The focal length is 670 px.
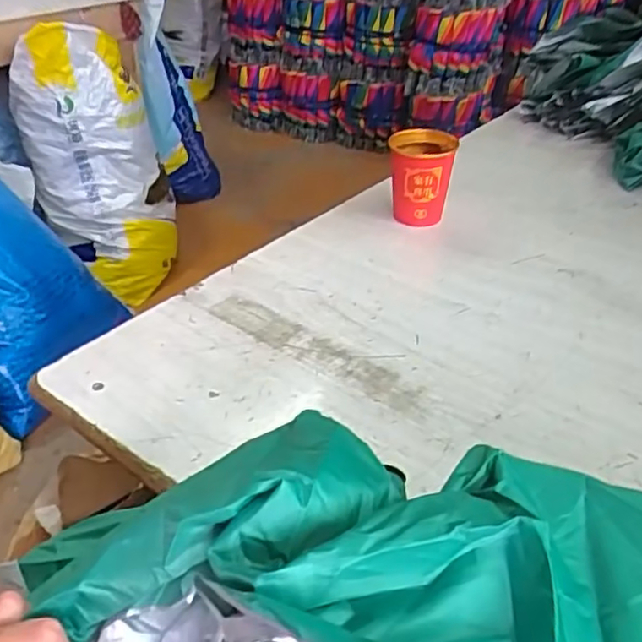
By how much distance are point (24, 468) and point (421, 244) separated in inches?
41.94

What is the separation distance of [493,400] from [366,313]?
0.466 ft

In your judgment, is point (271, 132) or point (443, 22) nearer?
point (443, 22)

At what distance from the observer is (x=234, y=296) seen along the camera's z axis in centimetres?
59.4

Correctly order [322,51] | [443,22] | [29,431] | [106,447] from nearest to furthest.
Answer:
1. [106,447]
2. [29,431]
3. [443,22]
4. [322,51]

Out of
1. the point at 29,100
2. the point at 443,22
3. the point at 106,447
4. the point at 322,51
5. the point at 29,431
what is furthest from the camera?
the point at 322,51

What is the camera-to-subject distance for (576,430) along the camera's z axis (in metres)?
0.463

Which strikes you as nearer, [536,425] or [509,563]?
[509,563]

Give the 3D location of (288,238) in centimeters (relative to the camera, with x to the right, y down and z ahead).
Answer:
(-3.3, -8.4, 67.7)

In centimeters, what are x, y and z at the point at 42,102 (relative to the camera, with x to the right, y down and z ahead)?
(-69.0, -54.1, 165.0)

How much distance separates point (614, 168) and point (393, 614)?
69.7 cm

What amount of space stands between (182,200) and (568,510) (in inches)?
85.02

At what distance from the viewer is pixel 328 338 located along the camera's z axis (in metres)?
0.546

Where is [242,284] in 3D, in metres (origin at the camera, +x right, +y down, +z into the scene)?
(-0.072, -0.034, 0.611)

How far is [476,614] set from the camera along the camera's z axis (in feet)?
0.840

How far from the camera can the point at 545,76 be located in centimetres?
96.0

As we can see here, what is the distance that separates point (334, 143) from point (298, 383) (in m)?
2.344

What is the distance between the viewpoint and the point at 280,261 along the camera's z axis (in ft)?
2.109

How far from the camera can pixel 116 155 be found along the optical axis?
1732 millimetres

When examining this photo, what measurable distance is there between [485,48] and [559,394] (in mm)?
2118

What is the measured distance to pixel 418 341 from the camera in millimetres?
542

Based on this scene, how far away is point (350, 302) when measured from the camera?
1.933 ft

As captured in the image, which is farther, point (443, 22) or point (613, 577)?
point (443, 22)
